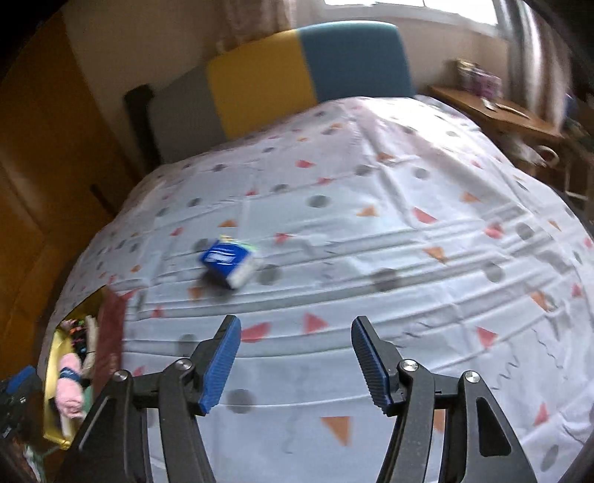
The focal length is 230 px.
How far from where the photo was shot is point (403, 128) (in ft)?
1.179

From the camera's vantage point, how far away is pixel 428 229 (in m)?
0.257

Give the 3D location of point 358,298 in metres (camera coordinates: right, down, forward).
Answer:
(0.066, 0.040, 0.231)

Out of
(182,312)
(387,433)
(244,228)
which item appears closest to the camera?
(387,433)

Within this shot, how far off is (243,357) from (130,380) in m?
0.172

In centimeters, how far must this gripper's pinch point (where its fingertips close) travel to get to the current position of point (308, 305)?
11.4

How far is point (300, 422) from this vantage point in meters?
0.166

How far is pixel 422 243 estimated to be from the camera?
24.9 centimetres

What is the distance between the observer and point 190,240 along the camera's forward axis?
37.3 centimetres

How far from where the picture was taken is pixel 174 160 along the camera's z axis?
87.6cm

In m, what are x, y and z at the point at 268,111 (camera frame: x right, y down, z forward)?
(-0.100, -0.548, 0.715)

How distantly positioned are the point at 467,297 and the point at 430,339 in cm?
6.5

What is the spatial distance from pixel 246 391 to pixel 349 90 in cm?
87.5

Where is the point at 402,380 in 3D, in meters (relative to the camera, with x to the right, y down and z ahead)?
(0.039, 0.044, 0.068)

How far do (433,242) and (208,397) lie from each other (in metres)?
0.278

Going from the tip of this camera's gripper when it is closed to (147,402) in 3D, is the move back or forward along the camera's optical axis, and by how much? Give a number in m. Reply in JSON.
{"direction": "back", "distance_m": 0.073}

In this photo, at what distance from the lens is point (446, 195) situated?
0.279m

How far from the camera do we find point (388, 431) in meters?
0.141

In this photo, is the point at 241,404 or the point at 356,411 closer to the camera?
the point at 356,411

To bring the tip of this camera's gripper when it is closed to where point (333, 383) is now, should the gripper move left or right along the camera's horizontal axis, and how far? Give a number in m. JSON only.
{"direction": "right", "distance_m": 0.033}

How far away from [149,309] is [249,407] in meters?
0.220

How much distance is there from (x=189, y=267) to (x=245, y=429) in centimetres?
24.7

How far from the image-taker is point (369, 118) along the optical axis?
412 millimetres

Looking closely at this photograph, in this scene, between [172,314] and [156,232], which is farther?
[156,232]

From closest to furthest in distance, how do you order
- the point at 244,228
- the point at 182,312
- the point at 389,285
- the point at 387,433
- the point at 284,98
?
the point at 387,433
the point at 389,285
the point at 182,312
the point at 244,228
the point at 284,98

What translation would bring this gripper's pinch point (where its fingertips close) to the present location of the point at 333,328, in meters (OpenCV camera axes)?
(0.036, 0.032, 0.089)

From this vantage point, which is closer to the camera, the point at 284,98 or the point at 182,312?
the point at 182,312
